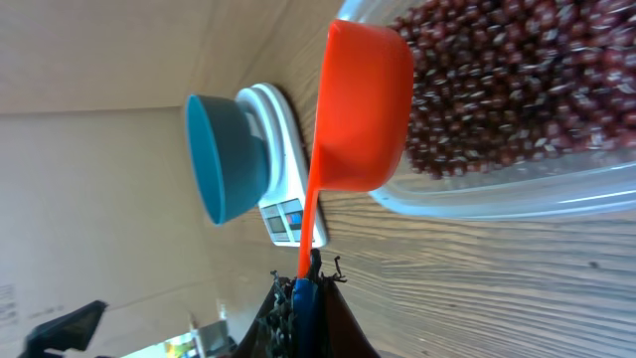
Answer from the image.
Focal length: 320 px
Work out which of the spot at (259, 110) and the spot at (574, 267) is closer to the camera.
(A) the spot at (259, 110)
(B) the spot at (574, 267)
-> (B) the spot at (574, 267)
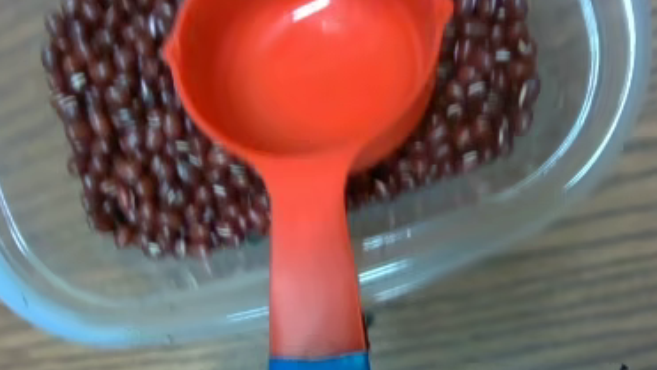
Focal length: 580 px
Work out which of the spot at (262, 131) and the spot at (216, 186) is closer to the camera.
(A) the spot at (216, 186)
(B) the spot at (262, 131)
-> (B) the spot at (262, 131)
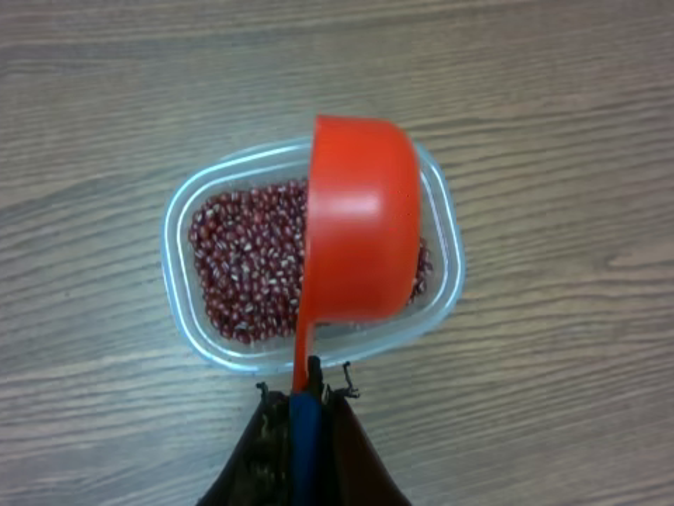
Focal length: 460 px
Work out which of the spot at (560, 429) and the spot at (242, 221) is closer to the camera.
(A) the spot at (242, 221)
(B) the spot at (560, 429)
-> (A) the spot at (242, 221)
